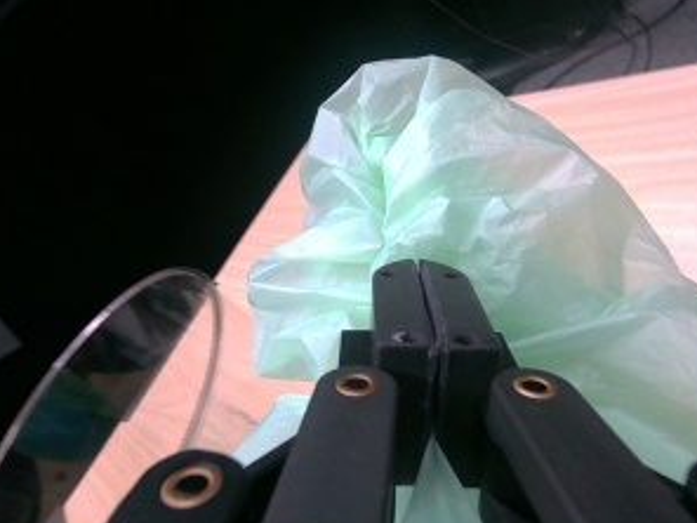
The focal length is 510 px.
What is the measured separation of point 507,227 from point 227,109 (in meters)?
1.150

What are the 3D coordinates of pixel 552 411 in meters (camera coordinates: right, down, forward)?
(0.026, 0.019, 0.064)

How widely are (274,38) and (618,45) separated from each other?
97.2 centimetres

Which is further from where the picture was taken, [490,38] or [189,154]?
[490,38]

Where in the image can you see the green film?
(526,206)

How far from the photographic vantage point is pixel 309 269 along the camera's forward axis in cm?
15.0

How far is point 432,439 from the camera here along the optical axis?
8.3 centimetres

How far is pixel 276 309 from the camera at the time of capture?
152mm

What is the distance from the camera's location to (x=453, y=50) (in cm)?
161.1

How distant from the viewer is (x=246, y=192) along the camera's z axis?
1228 mm

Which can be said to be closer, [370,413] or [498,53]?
[370,413]

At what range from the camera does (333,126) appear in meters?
0.171

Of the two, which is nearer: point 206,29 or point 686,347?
point 686,347

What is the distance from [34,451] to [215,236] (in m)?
0.944

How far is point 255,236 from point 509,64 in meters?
1.395

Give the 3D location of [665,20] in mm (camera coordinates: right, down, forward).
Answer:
(870, -664, 1372)

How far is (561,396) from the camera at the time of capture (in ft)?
0.220

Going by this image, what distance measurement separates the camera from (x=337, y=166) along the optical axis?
166mm
